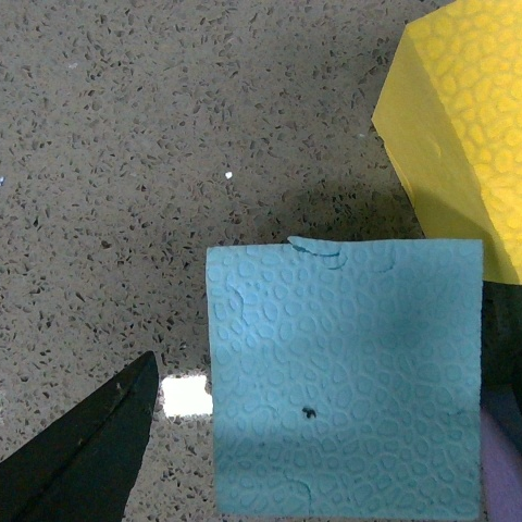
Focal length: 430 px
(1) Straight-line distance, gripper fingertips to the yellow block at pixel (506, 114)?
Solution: 64 millimeters
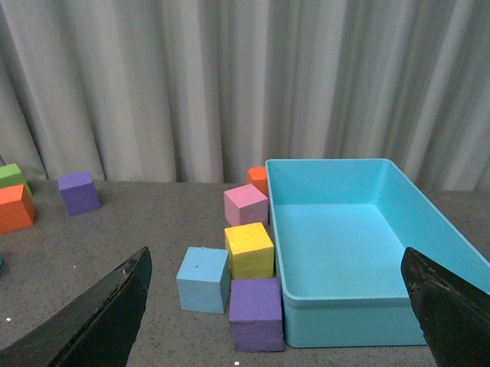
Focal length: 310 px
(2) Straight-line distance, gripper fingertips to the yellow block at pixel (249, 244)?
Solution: 341 millimeters
